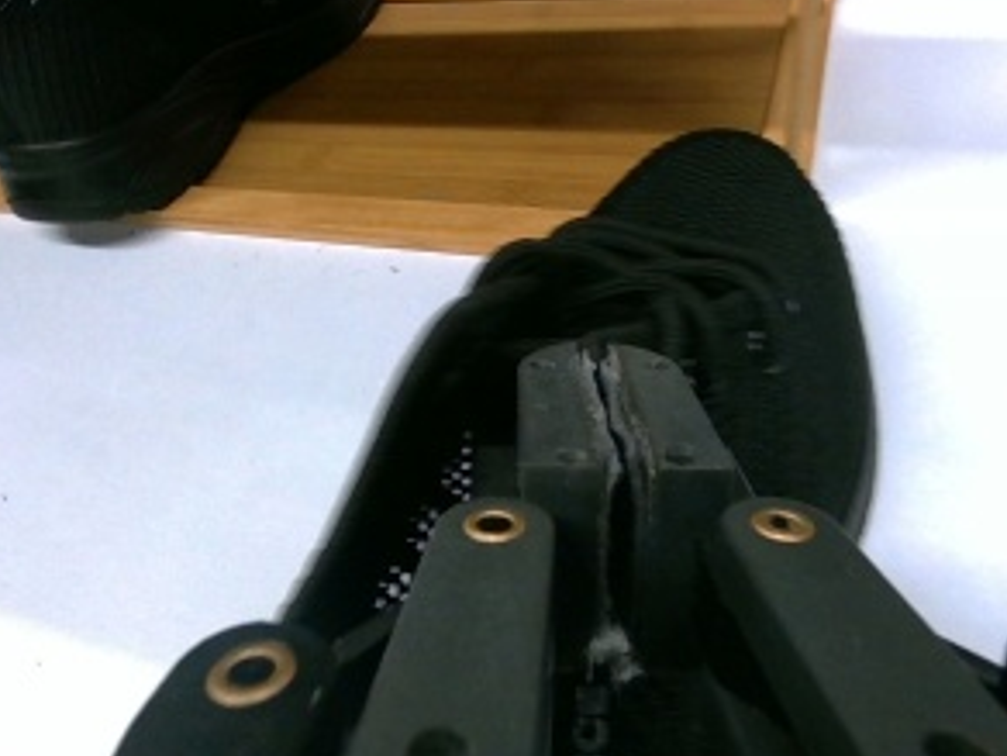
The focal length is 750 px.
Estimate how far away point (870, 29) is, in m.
0.352
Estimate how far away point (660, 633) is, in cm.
8.3
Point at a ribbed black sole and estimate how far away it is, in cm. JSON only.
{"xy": [118, 174], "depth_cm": 32.0}
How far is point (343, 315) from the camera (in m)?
0.286
